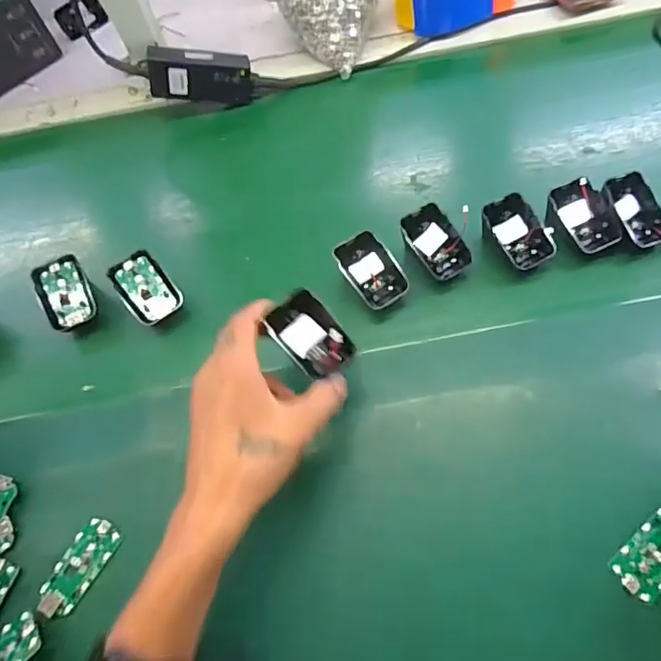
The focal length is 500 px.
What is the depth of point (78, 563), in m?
0.350
